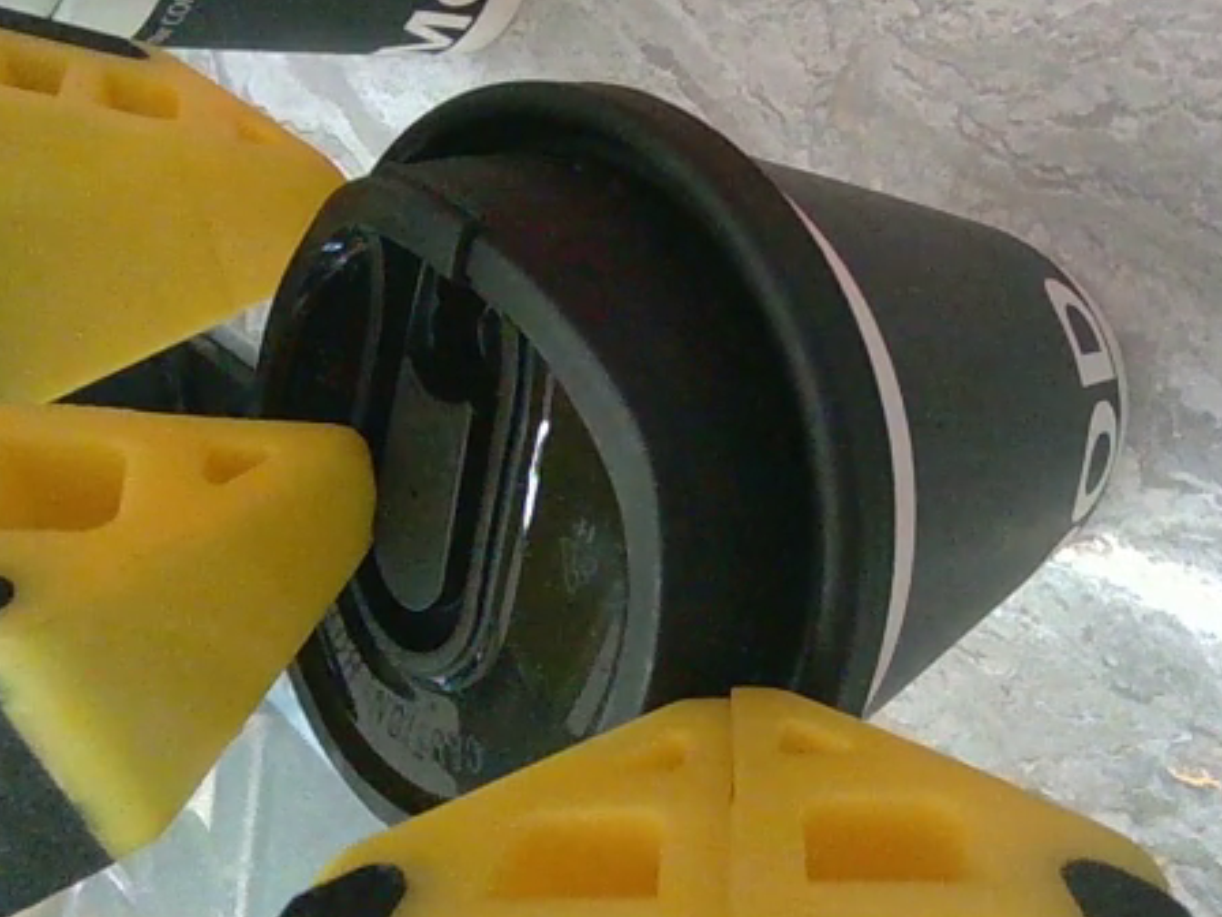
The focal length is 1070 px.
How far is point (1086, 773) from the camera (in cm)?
19.5
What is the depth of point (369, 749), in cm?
11.7
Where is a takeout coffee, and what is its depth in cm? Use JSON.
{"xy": [964, 410], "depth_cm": 11.6}
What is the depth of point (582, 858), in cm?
7.2
